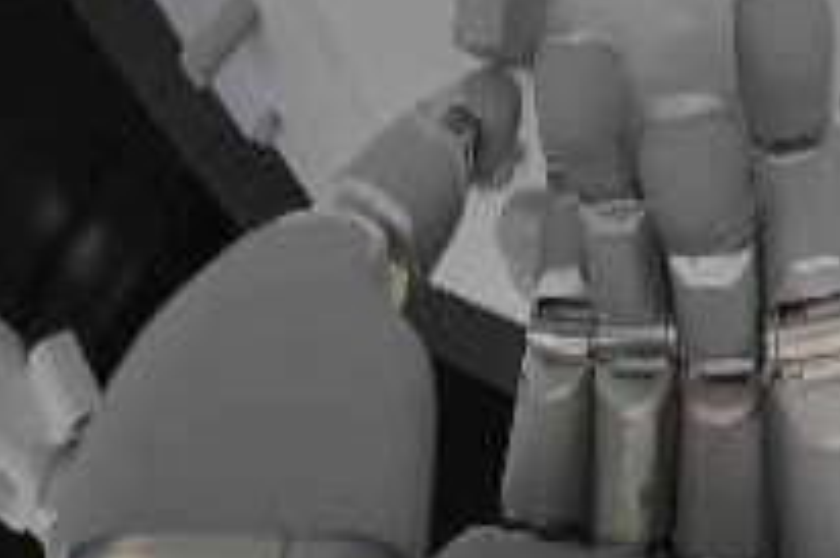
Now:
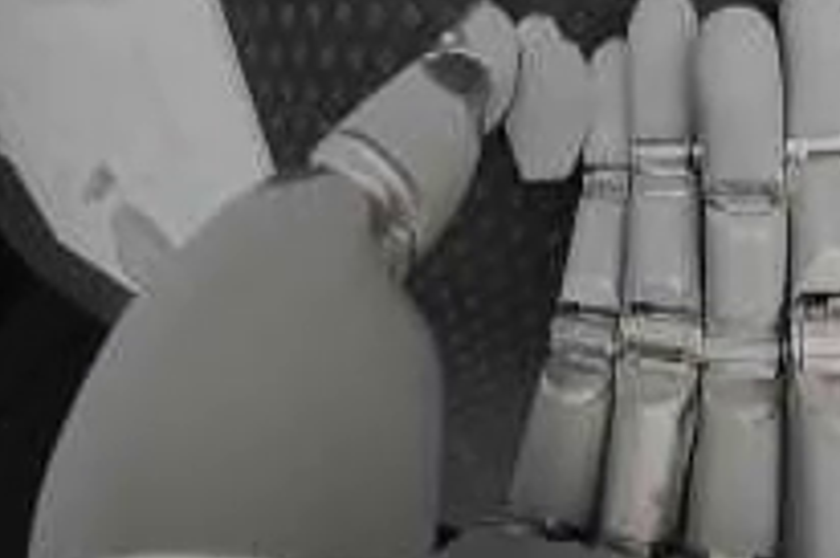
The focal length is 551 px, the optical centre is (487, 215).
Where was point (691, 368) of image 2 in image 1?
moved
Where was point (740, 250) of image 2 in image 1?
moved
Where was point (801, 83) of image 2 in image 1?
moved
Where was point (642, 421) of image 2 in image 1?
moved
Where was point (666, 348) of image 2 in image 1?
moved
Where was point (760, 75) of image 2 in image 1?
moved
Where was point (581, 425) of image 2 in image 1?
moved
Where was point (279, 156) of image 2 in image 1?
out of view
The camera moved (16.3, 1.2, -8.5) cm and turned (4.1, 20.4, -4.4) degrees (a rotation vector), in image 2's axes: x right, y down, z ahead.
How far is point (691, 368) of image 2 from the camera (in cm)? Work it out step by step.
In image 1: it moved, so can't triangulate
Estimated depth ≈ 9.6 cm
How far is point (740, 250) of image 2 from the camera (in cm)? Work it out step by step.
In image 1: it moved, so can't triangulate
Estimated depth ≈ 9.0 cm
